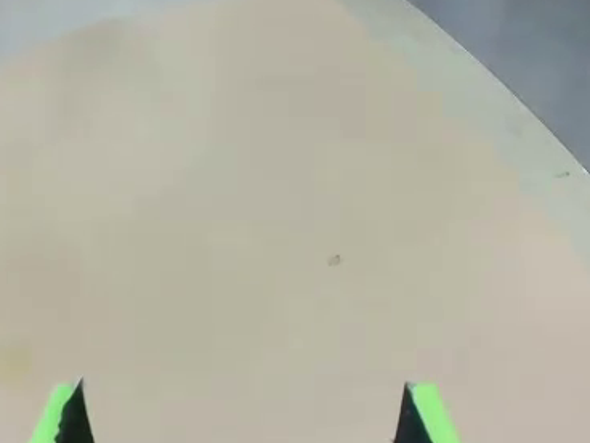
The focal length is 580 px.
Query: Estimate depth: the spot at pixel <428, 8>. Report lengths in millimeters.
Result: I'd say 2584 millimetres.
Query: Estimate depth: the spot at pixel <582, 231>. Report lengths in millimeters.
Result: I'd say 1720 millimetres.
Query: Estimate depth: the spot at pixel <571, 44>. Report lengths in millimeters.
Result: I'd say 2434 millimetres.
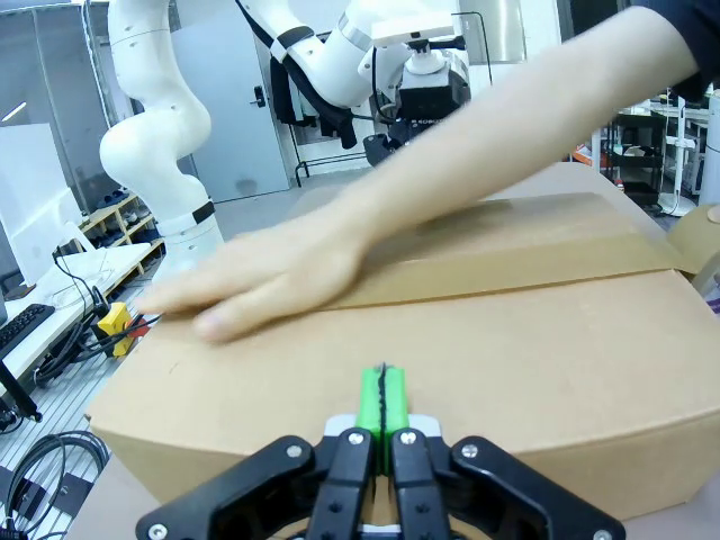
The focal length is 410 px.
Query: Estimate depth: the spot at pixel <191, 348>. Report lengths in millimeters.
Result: I'd say 218 millimetres.
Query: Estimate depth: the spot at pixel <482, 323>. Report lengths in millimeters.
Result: I'd say 187 millimetres.
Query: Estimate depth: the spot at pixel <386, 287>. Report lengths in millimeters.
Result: I'd say 247 millimetres.
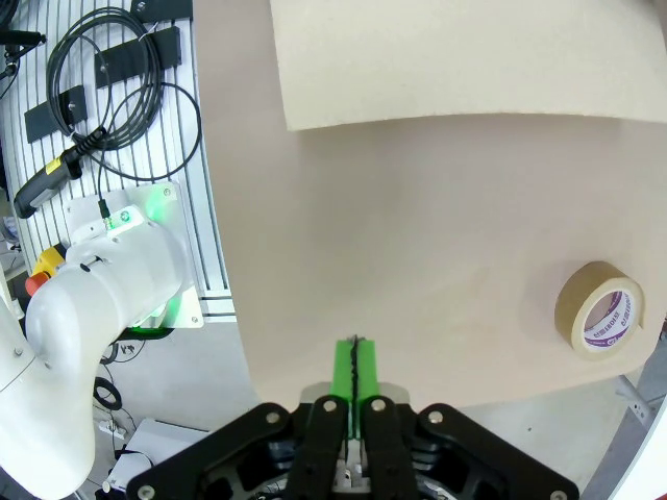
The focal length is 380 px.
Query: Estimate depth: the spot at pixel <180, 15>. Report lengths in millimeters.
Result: I'd say 414 millimetres.
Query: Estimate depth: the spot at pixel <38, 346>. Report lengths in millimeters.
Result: I'd say 290 millimetres.
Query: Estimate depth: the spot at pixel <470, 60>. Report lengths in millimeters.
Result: I'd say 216 millimetres.
